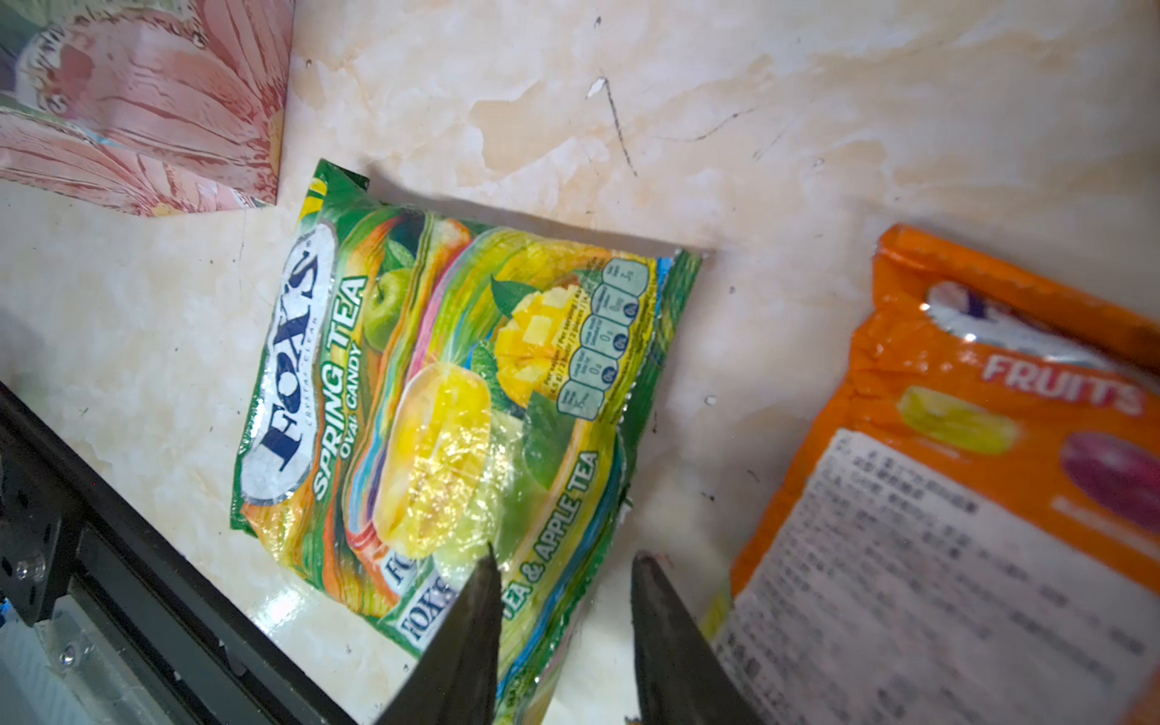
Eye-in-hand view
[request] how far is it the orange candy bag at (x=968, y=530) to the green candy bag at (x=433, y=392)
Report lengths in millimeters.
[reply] About 115 millimetres apart.
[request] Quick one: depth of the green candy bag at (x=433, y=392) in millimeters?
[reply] Around 111 millimetres.
